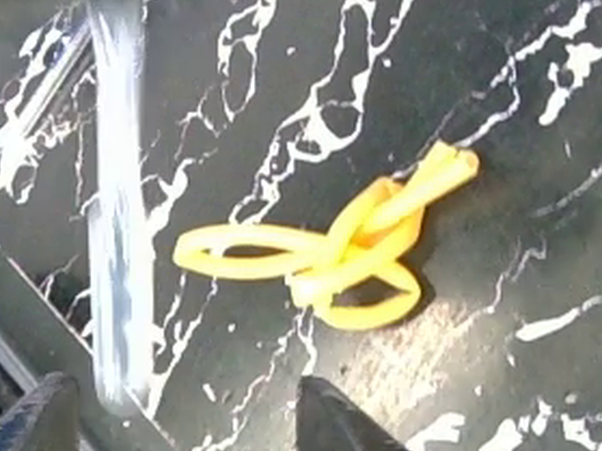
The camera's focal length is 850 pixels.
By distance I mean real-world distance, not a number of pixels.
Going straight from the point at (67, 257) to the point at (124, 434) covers 3 inches.
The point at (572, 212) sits 11 inches from the camera.
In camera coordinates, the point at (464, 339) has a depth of 11 inches.
